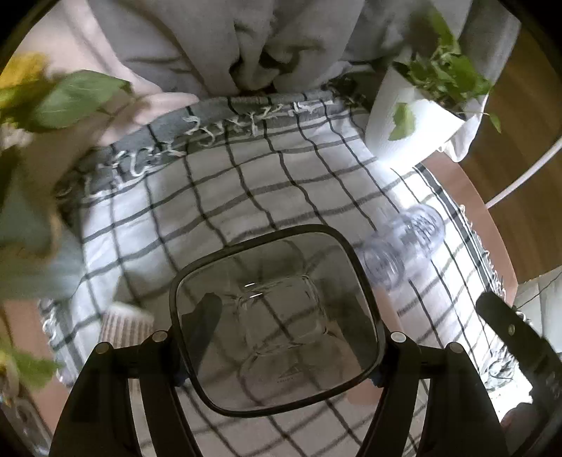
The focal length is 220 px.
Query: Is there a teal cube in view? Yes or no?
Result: No.
Query: Less than 0.42 m from the camera: is that where the checked cloth seen at (218,183) is? Yes or no?
Result: Yes.
